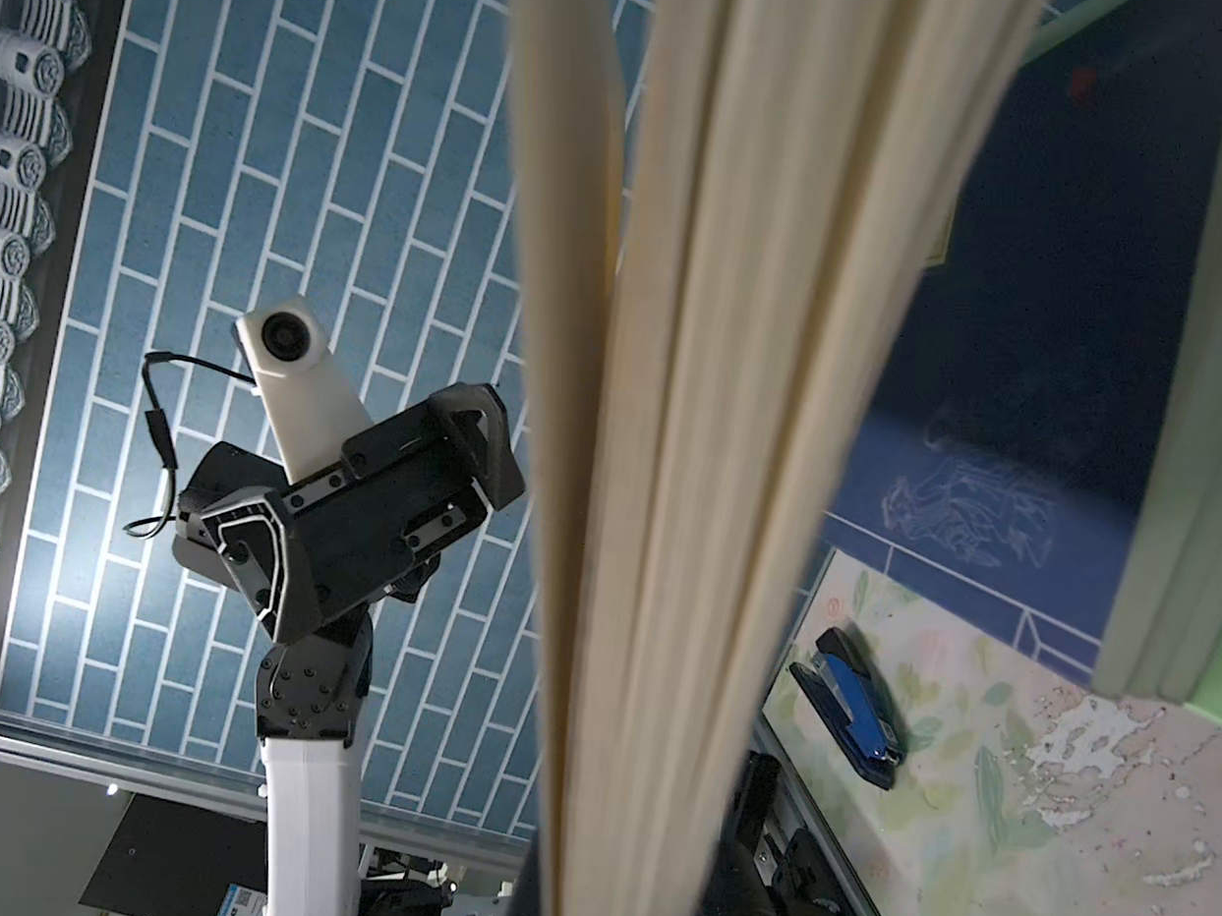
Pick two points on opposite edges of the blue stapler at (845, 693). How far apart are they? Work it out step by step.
True size ≈ 12.9 cm
Endpoints: (816, 649), (895, 769)
Size in the image = √((895 − 816)² + (769 − 649)²) = 144 px
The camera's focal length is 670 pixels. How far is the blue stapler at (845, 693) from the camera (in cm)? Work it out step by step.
Depth = focal length × true size / size in the image = 670 × 12.9 / 144 = 60.0 cm
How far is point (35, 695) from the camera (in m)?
0.740
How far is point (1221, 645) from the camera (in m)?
0.138
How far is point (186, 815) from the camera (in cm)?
86.5
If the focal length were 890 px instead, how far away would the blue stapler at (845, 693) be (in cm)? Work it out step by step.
Depth = focal length × true size / size in the image = 890 × 12.9 / 144 = 79.7 cm
